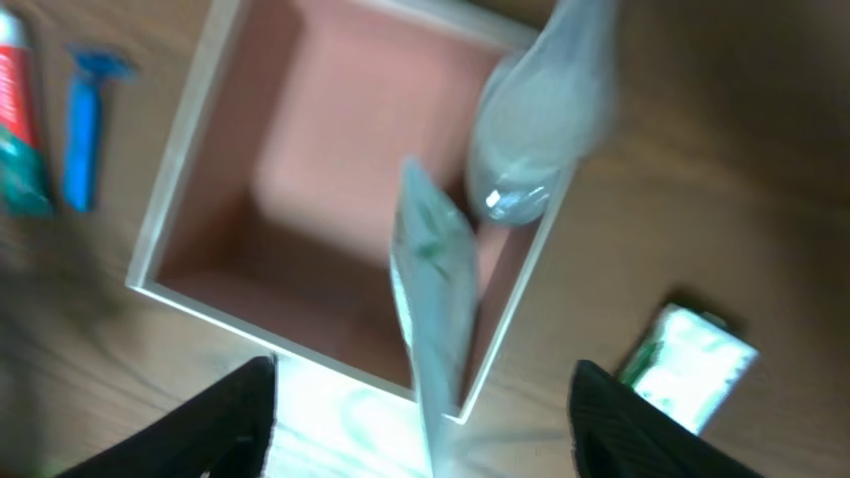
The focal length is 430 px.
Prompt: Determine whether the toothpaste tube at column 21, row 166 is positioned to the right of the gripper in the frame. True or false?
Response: false

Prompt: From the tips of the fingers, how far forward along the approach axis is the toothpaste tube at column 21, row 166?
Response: In the gripper's forward direction, the gap from the tips to the toothpaste tube at column 21, row 166 measures 231 mm.

